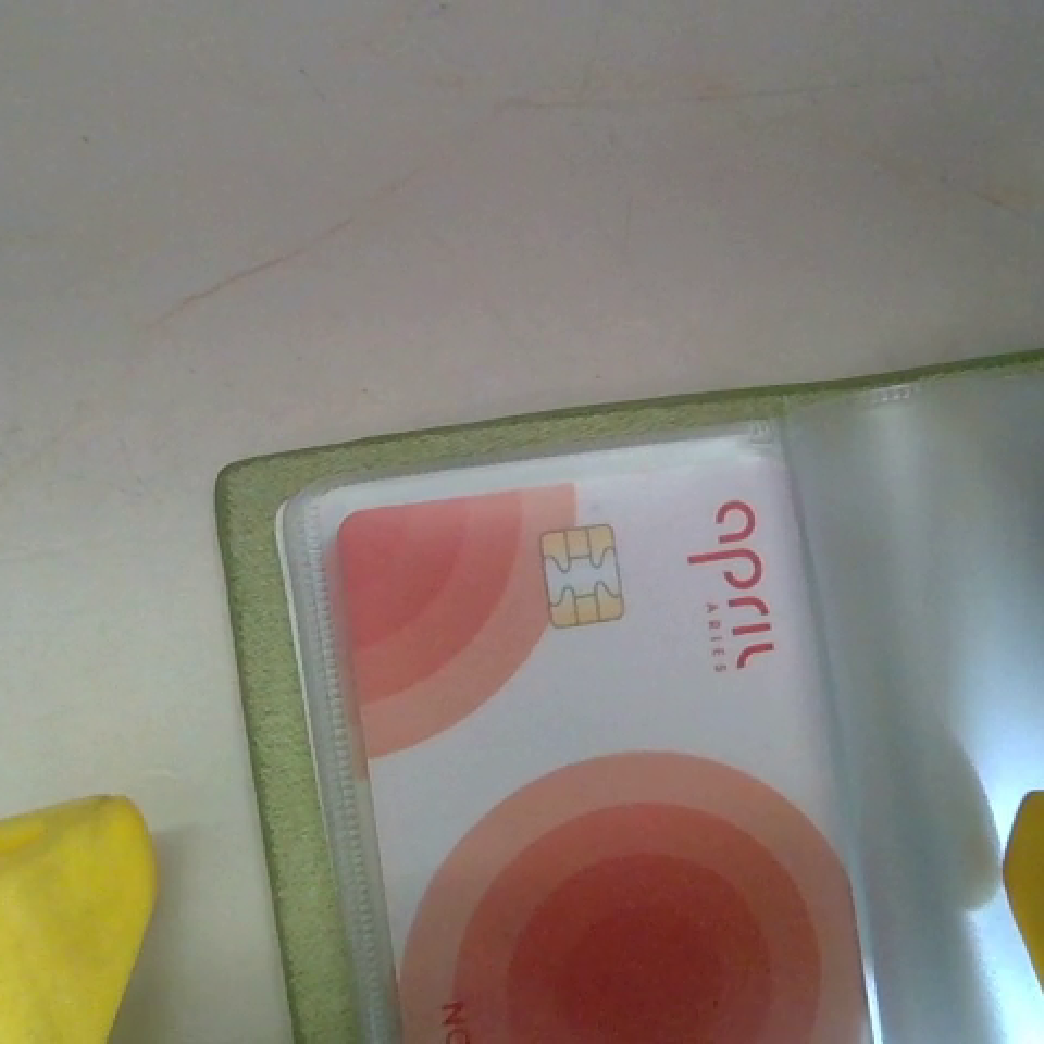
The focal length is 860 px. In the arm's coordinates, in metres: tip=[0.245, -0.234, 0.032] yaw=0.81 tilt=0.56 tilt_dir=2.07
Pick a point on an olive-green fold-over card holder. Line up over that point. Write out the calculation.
Olive-green fold-over card holder: pixel (268, 718)
Spot straight below the gripper: (568, 826)
Gap right in the image ≈ -0.035 m
Gap up in the image ≈ 0.012 m
Image right, in the arm's axes = (cos(yaw), sin(yaw)) = (cos(0.81), sin(0.81)) = (0.689, 0.724)
Image up, in the arm's axes = (-sin(yaw), cos(yaw)) = (-0.724, 0.689)
Move = gap right × image right + gap up × image up = -0.035 × (0.689, 0.724) + 0.012 × (-0.724, 0.689) = (-0.033, -0.017) m
New position = tip + move = (0.245, -0.234) + (-0.033, -0.017) = (0.212, -0.251) m
Distance to move = √((-0.033)² + (-0.017)²) = 0.037 m
Lined up before moving (within 0.02 m)? 0.037 ≥ 0.02, so no
